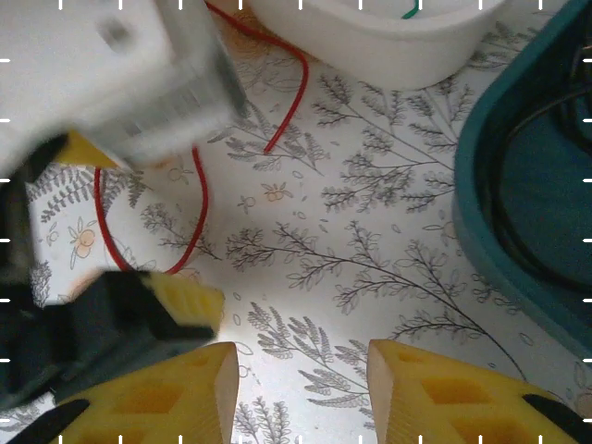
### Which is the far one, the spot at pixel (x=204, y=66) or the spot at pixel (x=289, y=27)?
The spot at pixel (x=289, y=27)

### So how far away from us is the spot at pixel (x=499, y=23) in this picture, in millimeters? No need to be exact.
199 mm

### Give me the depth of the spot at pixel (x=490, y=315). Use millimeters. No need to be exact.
169 mm

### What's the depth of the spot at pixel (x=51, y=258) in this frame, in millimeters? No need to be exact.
221 mm

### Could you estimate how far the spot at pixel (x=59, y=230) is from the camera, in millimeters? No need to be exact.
224 mm

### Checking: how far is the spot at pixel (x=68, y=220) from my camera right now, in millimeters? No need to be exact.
225 mm

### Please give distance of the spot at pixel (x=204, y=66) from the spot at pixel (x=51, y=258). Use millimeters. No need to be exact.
196 mm

